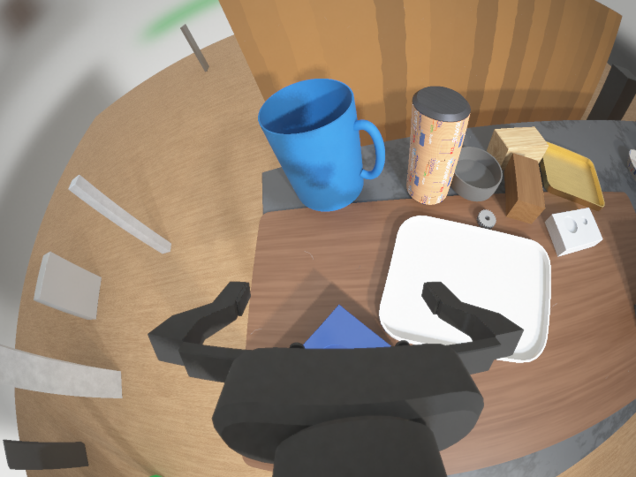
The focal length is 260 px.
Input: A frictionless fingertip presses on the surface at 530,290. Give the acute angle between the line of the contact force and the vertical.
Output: Roughly 0 degrees.
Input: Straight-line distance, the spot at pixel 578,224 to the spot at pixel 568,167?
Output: Roughly 12.5 cm.
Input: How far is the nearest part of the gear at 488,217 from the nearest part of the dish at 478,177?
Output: Roughly 1.5 cm.
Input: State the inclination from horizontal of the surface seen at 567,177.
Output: Roughly 0 degrees.
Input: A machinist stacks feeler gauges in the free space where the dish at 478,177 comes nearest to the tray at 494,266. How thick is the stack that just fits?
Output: Roughly 4.1 cm.
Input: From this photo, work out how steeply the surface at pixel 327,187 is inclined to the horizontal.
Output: Roughly 89 degrees.
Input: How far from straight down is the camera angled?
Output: Roughly 29 degrees.
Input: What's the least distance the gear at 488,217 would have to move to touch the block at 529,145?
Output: Roughly 8.1 cm.
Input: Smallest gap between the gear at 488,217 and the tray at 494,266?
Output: Roughly 0.5 cm.
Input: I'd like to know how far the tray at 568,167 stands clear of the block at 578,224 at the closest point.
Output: Roughly 1.8 cm.
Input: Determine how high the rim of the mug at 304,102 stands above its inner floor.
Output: Roughly 12.2 cm.
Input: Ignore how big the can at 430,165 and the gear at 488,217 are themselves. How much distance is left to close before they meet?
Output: Roughly 4.5 cm.
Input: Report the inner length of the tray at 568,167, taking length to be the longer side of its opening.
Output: Roughly 11.6 cm.
